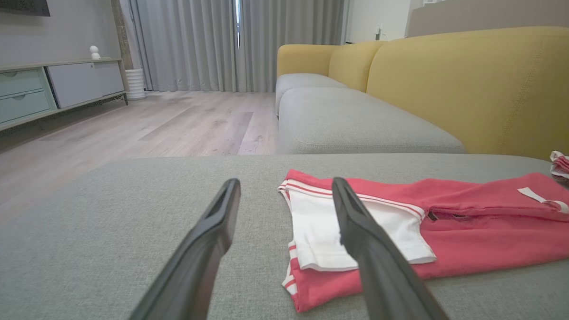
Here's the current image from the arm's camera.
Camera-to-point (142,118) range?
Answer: 2.1 m
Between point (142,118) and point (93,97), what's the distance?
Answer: 0.5 m
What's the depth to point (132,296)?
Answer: 0.2 m
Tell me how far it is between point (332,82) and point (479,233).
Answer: 1.9 m
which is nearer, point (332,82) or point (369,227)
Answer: Point (369,227)
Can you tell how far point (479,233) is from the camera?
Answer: 0.2 m
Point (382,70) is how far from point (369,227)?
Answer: 1.5 m
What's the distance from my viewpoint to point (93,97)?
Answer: 2.1 m
